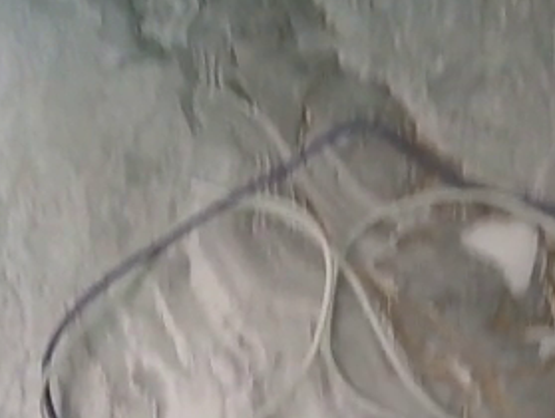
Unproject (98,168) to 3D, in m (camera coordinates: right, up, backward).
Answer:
(-0.052, 0.012, -0.233)

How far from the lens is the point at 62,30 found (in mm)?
265

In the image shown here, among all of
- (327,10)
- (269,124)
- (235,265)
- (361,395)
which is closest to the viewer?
(361,395)

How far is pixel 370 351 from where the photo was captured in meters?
0.190

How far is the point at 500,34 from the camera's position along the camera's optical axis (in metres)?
0.237

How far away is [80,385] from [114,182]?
0.201ft

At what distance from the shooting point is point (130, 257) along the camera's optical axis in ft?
0.705

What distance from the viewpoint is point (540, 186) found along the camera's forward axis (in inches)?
8.17

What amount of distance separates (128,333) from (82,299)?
0.017 m

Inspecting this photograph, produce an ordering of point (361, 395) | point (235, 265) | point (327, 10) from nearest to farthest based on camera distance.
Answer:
point (361, 395) → point (235, 265) → point (327, 10)

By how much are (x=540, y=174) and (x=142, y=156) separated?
0.374 ft

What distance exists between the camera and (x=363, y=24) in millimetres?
248

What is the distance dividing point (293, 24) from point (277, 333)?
0.106 m

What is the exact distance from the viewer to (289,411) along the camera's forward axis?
0.607 ft

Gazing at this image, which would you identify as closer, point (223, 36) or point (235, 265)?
point (235, 265)

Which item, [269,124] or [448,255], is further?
[269,124]

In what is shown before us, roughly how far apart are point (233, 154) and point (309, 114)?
0.084ft

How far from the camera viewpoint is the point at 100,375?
7.78 inches

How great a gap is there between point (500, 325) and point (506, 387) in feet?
0.052

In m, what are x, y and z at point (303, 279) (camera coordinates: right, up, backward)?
(0.007, -0.019, -0.203)

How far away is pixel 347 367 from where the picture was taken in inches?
7.42

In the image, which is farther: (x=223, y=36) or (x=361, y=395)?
(x=223, y=36)

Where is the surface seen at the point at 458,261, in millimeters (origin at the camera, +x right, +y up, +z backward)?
(47, -14, -199)
